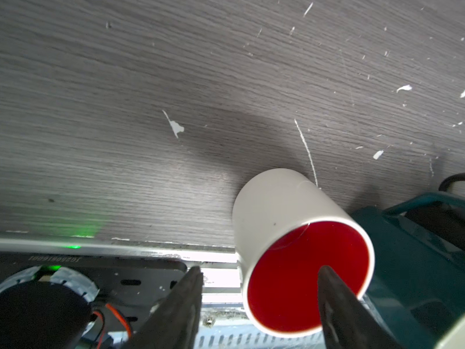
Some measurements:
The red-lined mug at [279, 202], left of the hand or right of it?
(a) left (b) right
(b)
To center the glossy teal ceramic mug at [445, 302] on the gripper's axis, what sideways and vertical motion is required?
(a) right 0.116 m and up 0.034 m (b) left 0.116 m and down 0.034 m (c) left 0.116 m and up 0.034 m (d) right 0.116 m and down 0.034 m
(d)
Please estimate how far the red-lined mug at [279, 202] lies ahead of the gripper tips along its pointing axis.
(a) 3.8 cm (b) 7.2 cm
(a)
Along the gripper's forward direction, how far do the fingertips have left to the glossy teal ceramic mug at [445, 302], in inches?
0.3 in.
